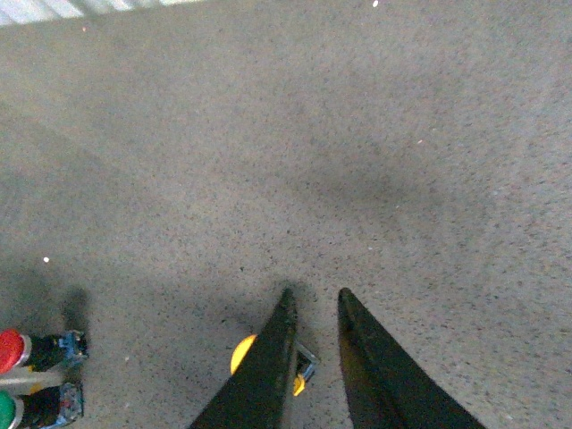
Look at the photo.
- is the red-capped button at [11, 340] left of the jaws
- yes
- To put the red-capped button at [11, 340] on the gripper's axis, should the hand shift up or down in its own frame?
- down
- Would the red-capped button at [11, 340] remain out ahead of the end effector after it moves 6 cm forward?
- yes
